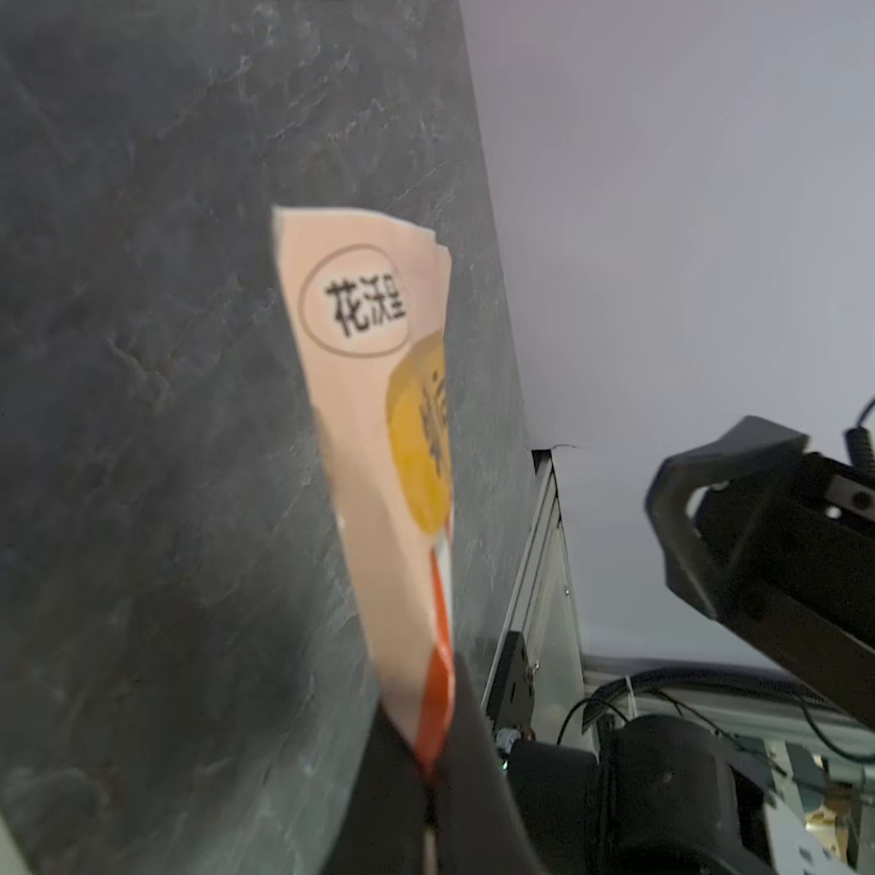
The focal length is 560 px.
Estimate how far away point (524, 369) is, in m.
0.578
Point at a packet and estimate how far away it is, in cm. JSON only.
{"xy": [363, 266], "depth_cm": 7.5}
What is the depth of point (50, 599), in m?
0.118
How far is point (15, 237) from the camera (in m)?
0.118
